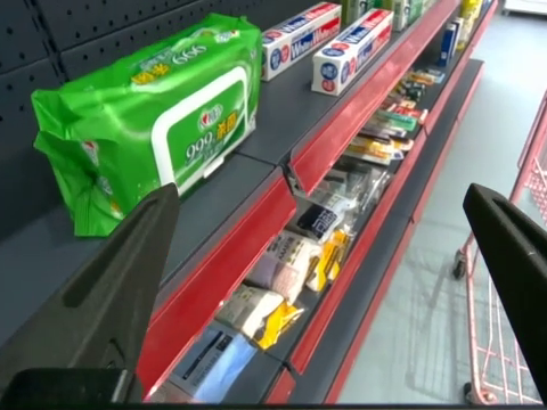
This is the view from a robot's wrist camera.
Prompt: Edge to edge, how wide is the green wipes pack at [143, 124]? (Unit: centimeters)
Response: 11.0 cm

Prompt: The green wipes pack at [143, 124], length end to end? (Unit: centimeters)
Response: 18.6 cm

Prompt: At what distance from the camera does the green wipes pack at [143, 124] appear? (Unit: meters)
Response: 0.244 m

